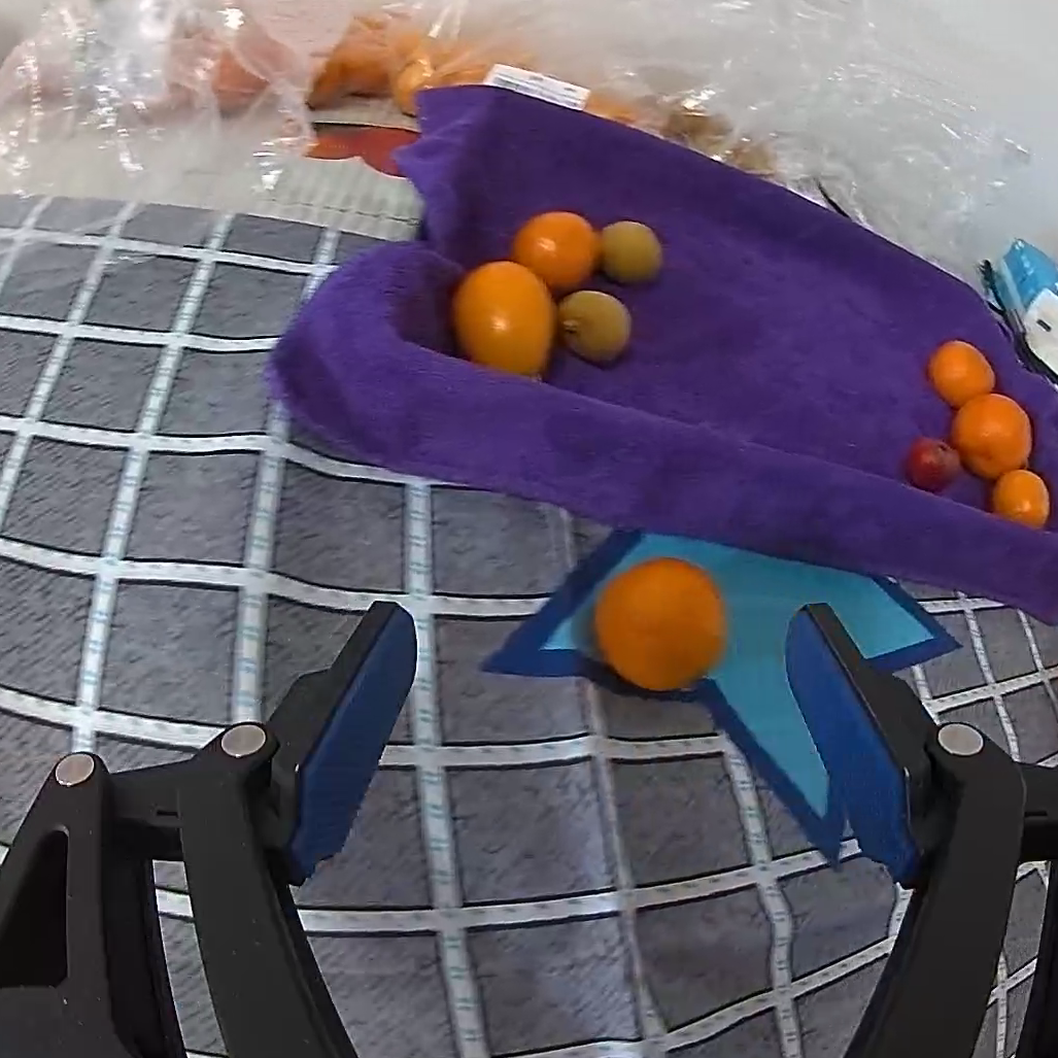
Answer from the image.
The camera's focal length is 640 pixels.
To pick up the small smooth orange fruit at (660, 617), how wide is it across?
3.3 centimetres
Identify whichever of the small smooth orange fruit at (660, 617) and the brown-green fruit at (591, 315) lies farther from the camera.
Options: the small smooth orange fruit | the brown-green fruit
the brown-green fruit
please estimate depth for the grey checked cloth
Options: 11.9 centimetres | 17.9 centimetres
11.9 centimetres
